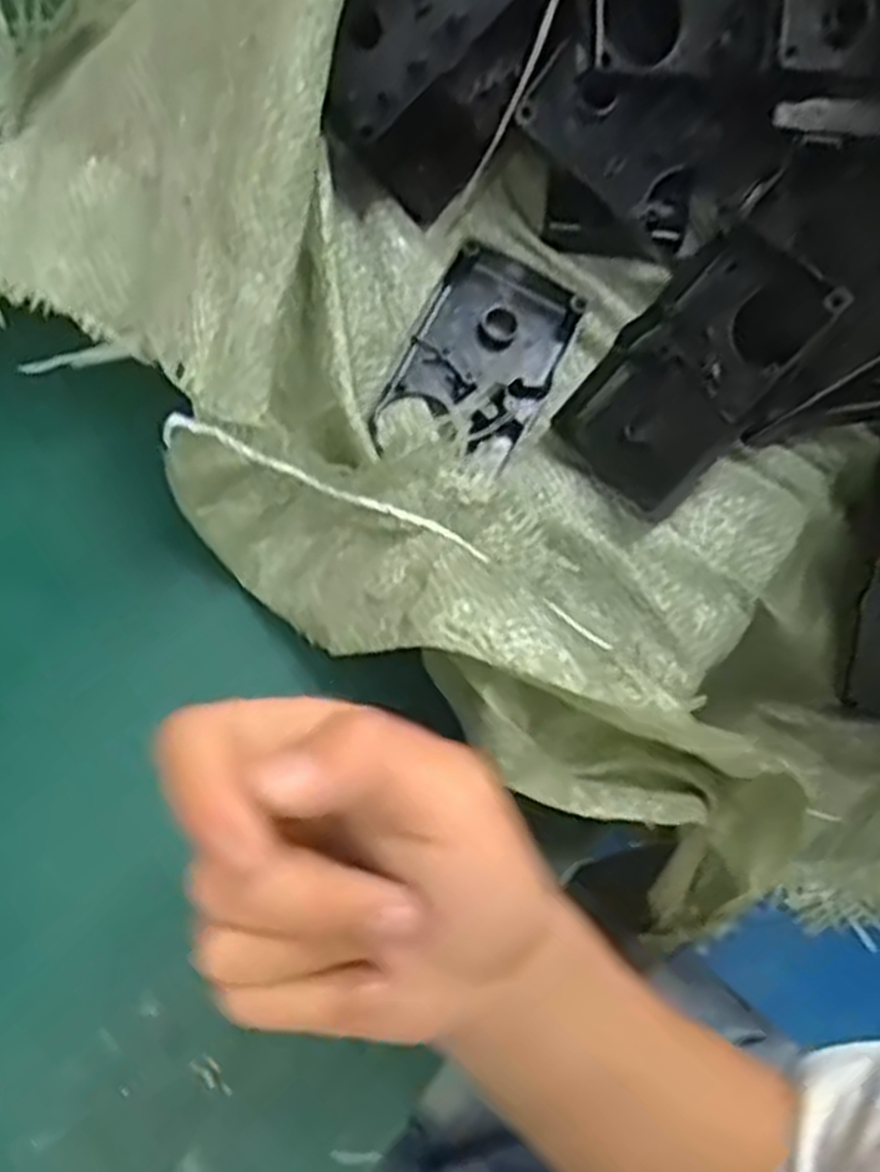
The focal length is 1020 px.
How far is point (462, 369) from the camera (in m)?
0.413
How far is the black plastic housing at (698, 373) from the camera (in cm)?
40.4
